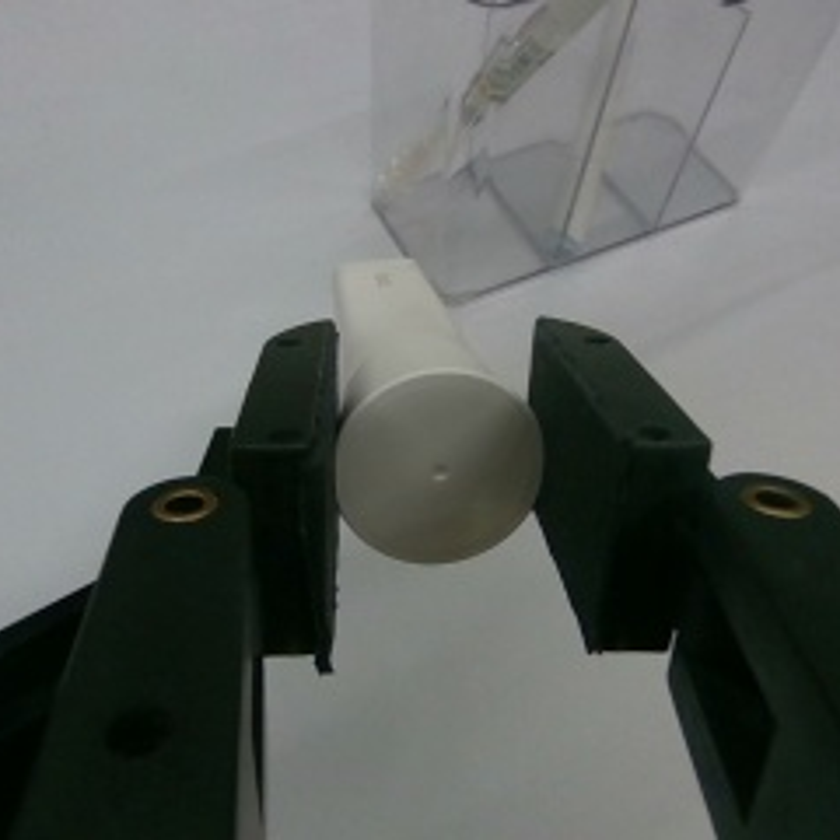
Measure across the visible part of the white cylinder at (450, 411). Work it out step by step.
Real size ≈ 2.4 cm
Endpoints: (344, 411), (530, 411)
Size in pixels = 530 − 344 = 186 px
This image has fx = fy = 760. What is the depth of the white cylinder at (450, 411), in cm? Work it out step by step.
Depth = focal length × real size / size in pixels = 760 × 2.4 / 186 = 9.8 cm
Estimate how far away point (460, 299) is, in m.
0.252
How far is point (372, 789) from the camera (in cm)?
17.6
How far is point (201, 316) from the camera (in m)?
0.250
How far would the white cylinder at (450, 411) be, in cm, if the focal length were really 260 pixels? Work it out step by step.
Depth = focal length × real size / size in pixels = 260 × 2.4 / 186 = 3.4 cm
